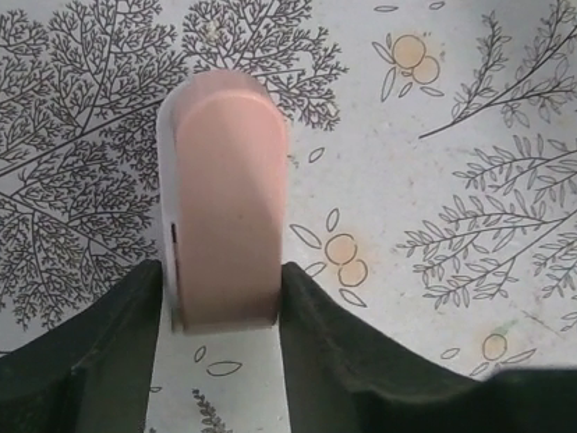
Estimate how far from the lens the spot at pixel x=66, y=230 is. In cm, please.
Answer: Its depth is about 14.3 cm.
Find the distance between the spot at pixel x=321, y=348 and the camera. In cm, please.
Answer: 8.8 cm, roughly.
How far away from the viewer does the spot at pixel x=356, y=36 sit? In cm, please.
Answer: The camera is 15.8 cm from the spot at pixel x=356, y=36.
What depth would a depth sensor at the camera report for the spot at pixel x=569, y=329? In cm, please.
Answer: I'd say 18.0 cm.
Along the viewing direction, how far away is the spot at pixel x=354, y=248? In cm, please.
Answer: Its depth is about 16.2 cm.
